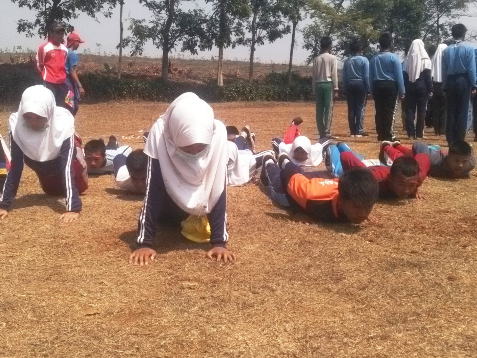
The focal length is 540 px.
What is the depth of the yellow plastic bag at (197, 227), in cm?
412.1
